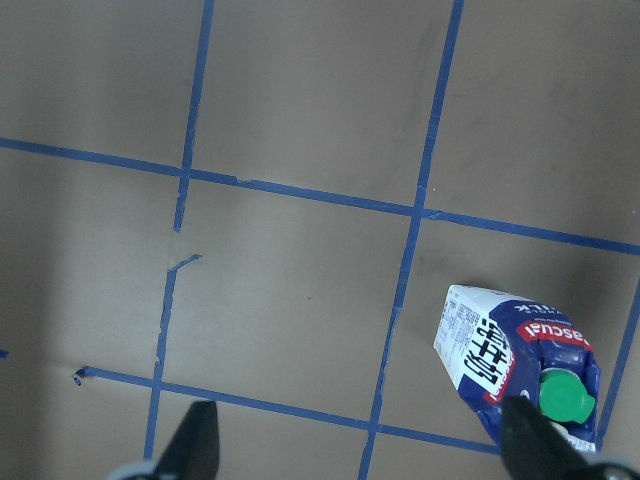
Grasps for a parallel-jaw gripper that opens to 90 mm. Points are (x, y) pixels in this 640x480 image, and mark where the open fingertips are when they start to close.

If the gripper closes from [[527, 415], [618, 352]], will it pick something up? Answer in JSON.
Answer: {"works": true}

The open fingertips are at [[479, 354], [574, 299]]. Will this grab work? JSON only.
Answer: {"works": false, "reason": "slips"}

